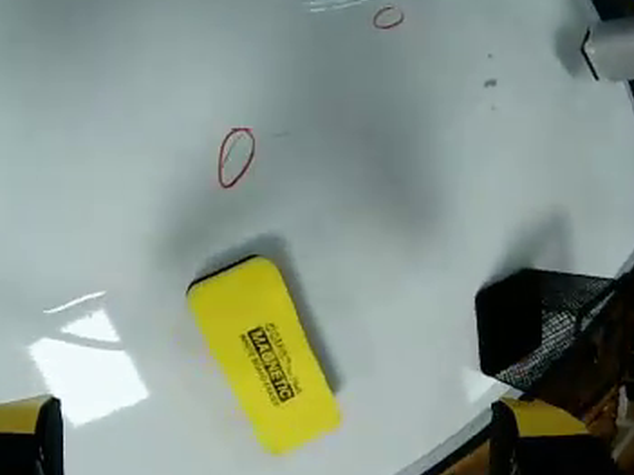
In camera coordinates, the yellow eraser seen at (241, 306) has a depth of 18.7 centimeters.
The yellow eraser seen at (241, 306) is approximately 4.7 centimeters in width.
